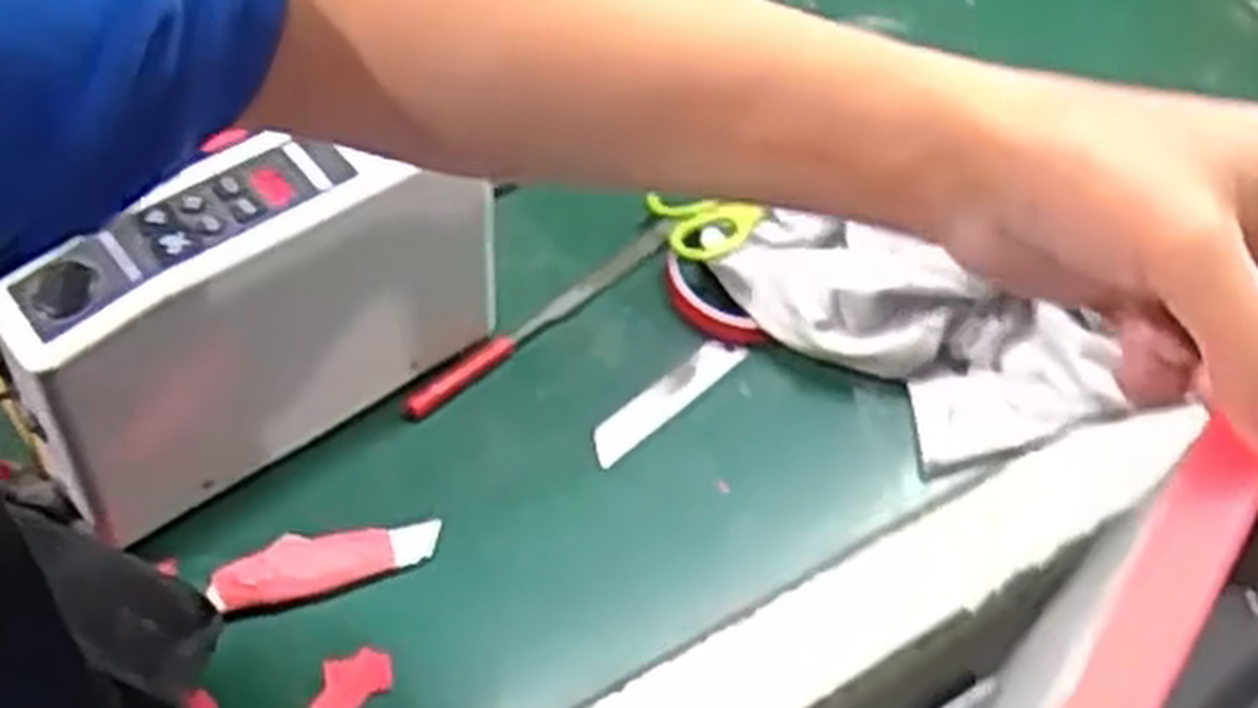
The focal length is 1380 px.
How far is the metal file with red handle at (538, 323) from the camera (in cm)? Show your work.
Edge pixels: (404, 415), (663, 235)
Physical span ≈ 15.9 cm
Apparent span = √((663 - 404)² + (415 - 235)²) = 315 px
Distance = focal length · physical span / apparent span = 1380 · 15.9 / 315 = 69.7 cm
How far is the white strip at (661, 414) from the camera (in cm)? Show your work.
Edge pixels: (596, 464), (742, 347)
Physical span ≈ 9.1 cm
Apparent span = √((742 - 596)² + (464 - 347)²) = 187 px
Distance = focal length · physical span / apparent span = 1380 · 9.1 / 187 = 67.2 cm
